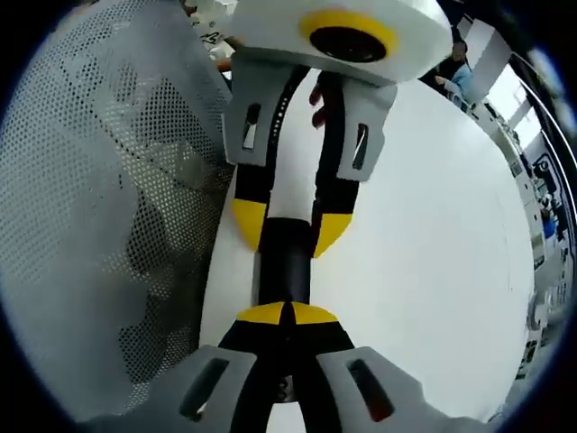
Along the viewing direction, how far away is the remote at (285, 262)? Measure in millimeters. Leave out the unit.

134

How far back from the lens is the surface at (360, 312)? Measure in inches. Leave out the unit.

5.5

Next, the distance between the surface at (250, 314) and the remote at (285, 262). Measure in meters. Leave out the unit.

0.053

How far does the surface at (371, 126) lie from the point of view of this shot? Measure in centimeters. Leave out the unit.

9.1

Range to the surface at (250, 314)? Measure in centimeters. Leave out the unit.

8.8

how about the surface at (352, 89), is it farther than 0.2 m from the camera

no

